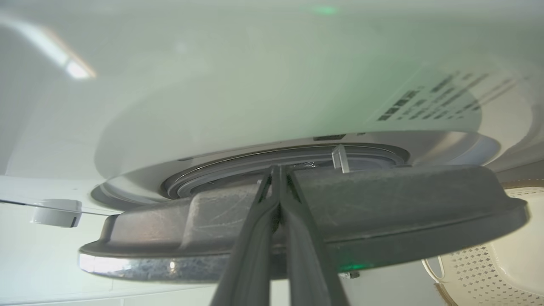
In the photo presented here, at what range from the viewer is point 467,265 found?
38.1cm

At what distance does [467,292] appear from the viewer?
372mm

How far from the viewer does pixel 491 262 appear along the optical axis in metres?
0.370

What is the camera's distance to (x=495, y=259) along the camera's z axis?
36.7 cm
